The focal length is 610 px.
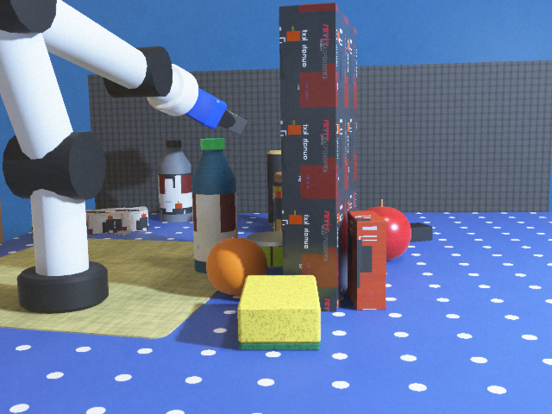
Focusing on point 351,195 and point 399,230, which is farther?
point 399,230

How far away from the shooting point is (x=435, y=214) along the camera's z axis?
1.208 meters

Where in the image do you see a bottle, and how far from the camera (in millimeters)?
[212,201], 748 millimeters

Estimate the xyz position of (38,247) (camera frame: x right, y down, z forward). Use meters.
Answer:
(-0.243, 0.041, 0.621)

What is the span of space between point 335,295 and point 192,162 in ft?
2.723

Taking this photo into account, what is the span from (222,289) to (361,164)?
0.755 metres

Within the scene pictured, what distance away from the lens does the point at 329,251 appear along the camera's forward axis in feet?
1.973

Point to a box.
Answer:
[366,260]

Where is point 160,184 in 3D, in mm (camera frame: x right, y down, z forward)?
(-219, -43, 1162)

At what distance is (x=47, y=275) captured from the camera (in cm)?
62.1

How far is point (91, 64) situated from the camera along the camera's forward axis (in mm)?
706

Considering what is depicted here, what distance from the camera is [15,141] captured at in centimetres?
61.2

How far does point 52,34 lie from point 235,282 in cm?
30.9

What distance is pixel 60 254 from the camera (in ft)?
2.028

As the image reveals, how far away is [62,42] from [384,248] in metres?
0.386

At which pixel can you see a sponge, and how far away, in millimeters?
(279, 313), 504 millimeters

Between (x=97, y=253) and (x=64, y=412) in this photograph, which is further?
(x=97, y=253)

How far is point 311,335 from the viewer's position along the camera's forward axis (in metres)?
0.506

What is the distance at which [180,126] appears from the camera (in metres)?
1.368
